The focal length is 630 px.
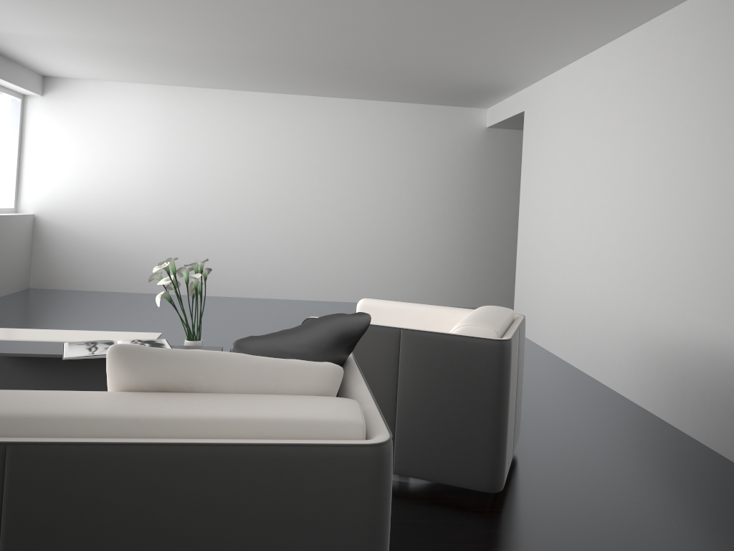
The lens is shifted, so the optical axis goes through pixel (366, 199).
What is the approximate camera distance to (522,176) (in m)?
6.50

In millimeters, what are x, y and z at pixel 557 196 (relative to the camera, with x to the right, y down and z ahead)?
(1674, -31, 5550)

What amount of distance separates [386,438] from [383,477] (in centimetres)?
8

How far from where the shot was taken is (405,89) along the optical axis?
6.98 m

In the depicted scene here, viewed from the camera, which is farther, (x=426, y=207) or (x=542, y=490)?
(x=426, y=207)

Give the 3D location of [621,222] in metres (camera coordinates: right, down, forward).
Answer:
(1.77, 0.16, 4.40)

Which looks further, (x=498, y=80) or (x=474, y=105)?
(x=474, y=105)

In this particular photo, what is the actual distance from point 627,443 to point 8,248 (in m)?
6.37

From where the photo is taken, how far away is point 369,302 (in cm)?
344

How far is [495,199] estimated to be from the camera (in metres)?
7.95

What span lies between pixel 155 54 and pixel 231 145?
6.09 ft

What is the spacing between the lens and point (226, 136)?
764cm

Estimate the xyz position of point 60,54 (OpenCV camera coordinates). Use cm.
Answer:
(-301, -143, 621)

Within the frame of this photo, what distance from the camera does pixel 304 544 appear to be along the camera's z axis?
1.29 m

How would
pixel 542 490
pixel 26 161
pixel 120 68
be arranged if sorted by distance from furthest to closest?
pixel 26 161
pixel 120 68
pixel 542 490

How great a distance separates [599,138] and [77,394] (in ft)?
14.0

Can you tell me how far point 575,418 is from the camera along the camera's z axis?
3.68m

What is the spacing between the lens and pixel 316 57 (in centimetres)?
574

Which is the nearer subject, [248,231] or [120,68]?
[120,68]

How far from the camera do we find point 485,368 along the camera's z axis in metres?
2.52

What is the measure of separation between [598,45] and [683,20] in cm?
105

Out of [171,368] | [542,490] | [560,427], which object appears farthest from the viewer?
[560,427]

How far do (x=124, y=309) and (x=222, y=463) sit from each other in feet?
18.3
